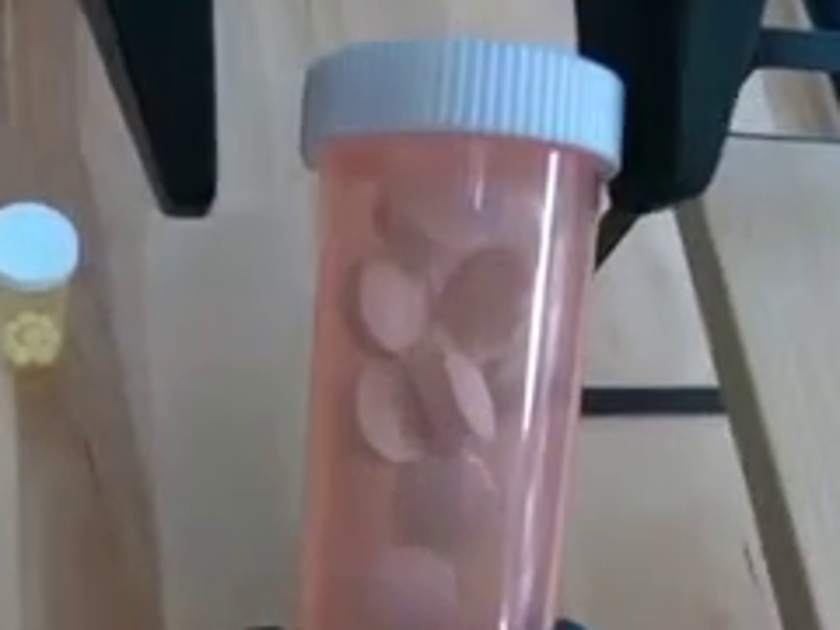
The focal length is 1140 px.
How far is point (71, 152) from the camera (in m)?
0.411
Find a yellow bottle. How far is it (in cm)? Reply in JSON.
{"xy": [26, 232], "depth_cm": 32.4}
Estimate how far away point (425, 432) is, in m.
0.102
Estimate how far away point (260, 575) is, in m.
0.366
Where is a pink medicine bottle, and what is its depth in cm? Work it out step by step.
Location: (463, 131)
Endpoints: (309, 429), (567, 447)
Size in pixels = √((567 − 309)² + (447 − 429)²) = 259 px
True size ≈ 2.4 cm
Depth = focal length × true size / size in pixels = 1140 × 2.4 / 259 = 10.6 cm
